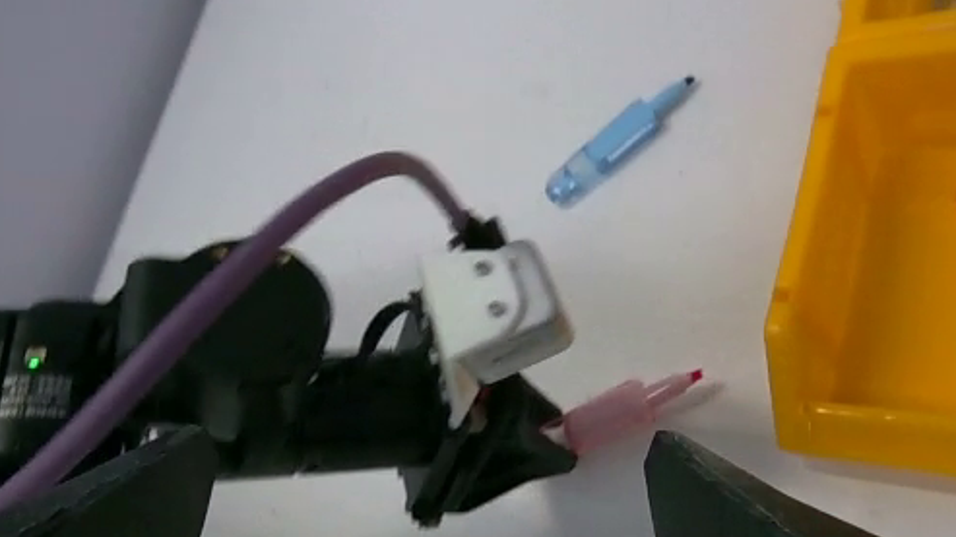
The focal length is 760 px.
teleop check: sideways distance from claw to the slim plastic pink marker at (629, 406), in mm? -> 98 millimeters to the right.
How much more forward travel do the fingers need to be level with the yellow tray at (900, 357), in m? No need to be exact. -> 0.14 meters.
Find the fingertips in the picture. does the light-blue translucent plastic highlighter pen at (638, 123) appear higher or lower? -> Higher.
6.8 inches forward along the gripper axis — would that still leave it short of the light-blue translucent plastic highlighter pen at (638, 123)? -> Yes.
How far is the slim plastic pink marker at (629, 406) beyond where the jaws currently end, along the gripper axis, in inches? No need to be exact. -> 6 inches.
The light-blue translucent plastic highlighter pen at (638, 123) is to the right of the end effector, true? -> Yes.
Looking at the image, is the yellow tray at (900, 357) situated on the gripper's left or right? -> Right.
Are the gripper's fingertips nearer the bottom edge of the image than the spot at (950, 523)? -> No.
